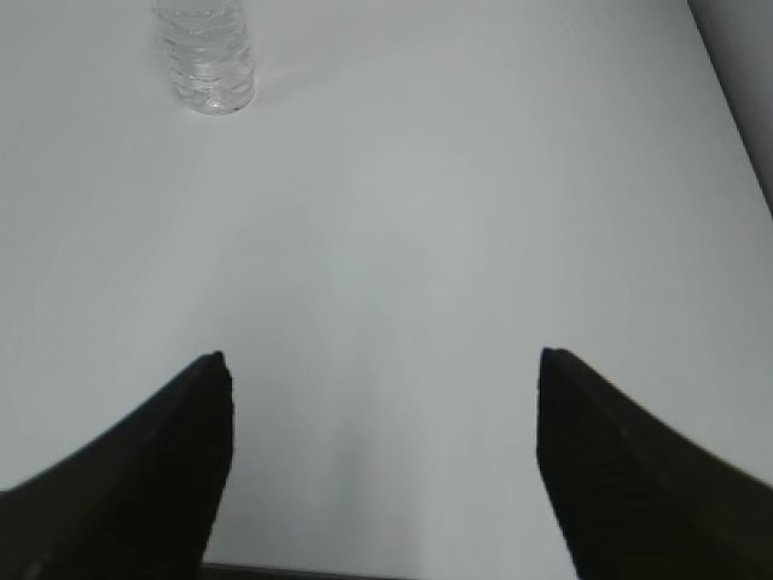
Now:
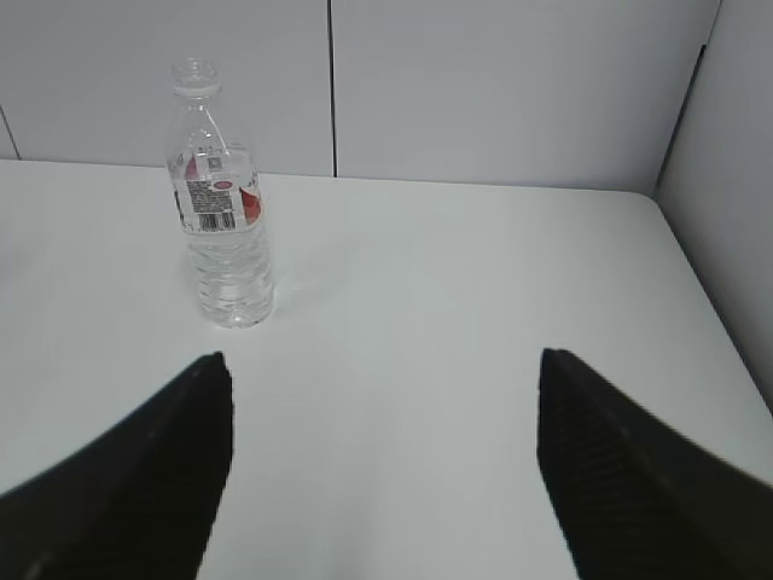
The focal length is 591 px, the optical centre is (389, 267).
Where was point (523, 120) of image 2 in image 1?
out of view
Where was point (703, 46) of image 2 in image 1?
out of view
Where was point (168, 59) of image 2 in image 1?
out of view
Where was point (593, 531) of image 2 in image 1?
on the gripper
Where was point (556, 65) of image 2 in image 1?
out of view
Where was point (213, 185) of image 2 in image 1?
out of view
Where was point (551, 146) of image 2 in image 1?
out of view
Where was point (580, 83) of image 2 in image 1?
out of view
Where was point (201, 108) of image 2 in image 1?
out of view
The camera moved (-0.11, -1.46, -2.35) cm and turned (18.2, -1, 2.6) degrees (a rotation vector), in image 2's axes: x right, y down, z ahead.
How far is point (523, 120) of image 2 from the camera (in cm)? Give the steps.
In image 1: out of view, so can't triangulate
Estimated depth ≈ 68.0 cm
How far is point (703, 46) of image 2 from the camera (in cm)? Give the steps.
In image 1: out of view, so can't triangulate
Estimated depth ≈ 62.6 cm
